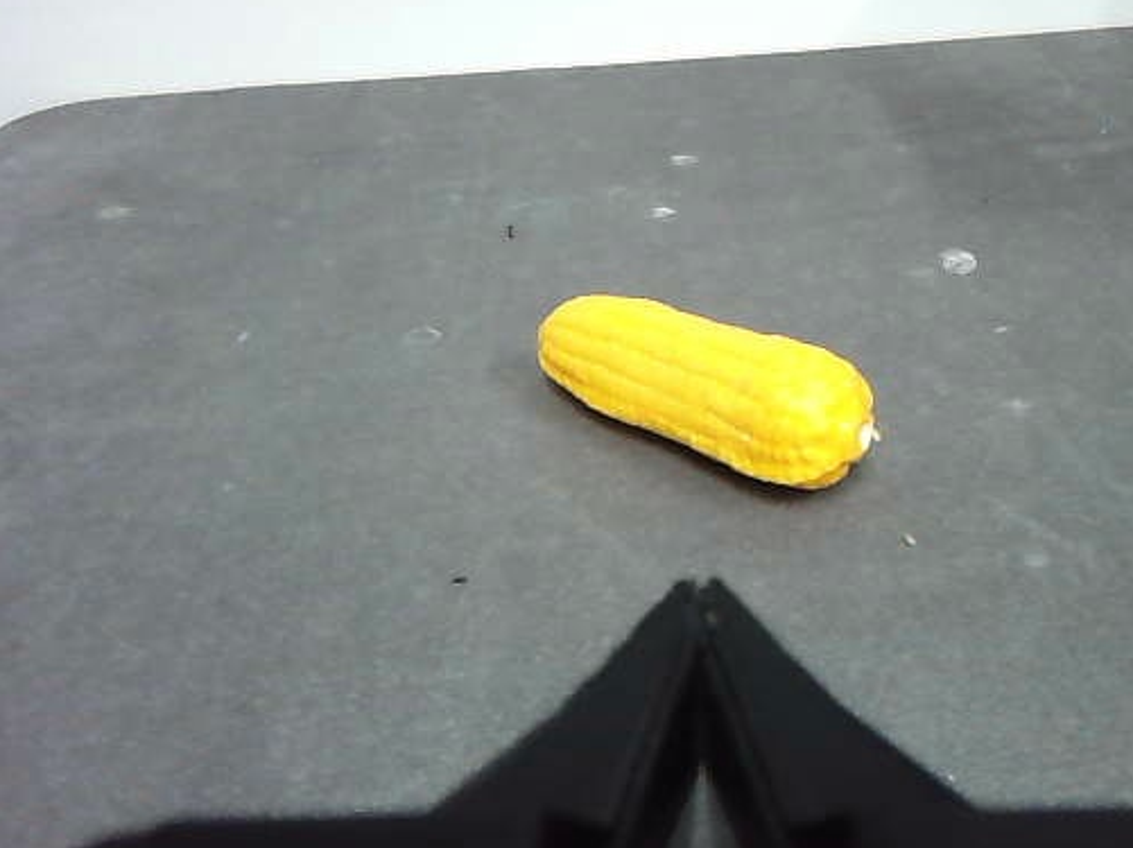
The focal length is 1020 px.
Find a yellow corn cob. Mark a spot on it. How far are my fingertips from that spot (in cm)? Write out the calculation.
Where the fingertips would meet: at (705, 653), depth ≈ 12.3 cm
Yellow corn cob: at (774, 405), depth ≈ 30.3 cm
Ahead = object depth − fingertip depth = 30.3 − 12.3 = 18.0 cm
Right of the fingertips ≈ 2.2 cm
Down from the fingertips ≈ -3.0 cm
Straight-line distance = √(ahead² + right² + down²) = √(18.0² + 2.2² + (-3.0)²) = 18.4 cm
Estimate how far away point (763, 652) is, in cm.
10.6
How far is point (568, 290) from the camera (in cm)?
44.8
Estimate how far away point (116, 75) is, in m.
0.700
